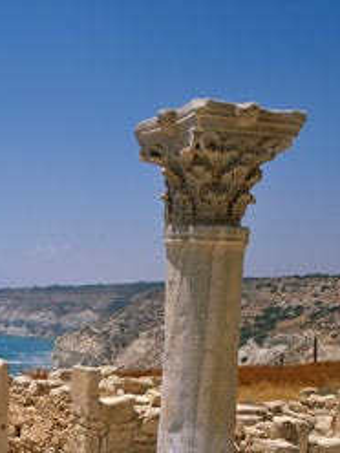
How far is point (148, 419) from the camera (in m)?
9.27
